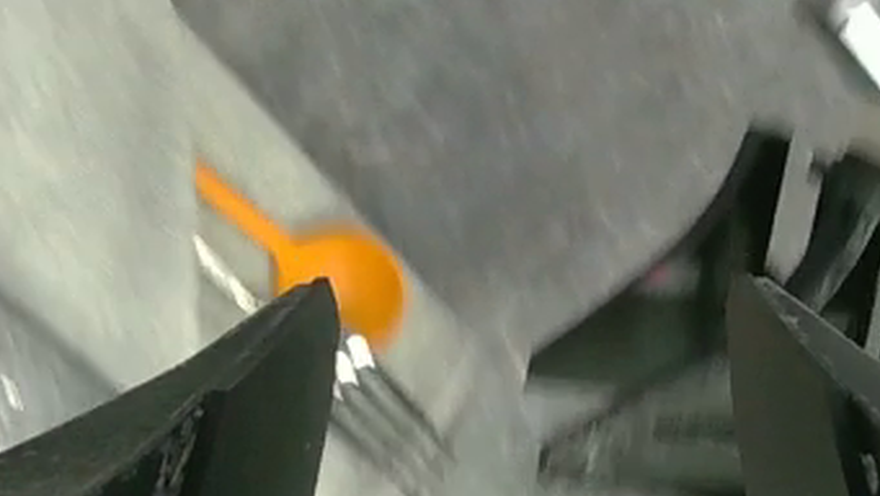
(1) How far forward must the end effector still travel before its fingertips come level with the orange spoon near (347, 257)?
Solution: 0.109 metres
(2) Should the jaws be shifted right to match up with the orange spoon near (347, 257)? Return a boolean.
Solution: False
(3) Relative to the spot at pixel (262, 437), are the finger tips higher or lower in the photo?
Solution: Higher
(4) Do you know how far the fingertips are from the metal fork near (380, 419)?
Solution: 0.213 metres
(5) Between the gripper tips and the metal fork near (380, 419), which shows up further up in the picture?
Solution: The gripper tips
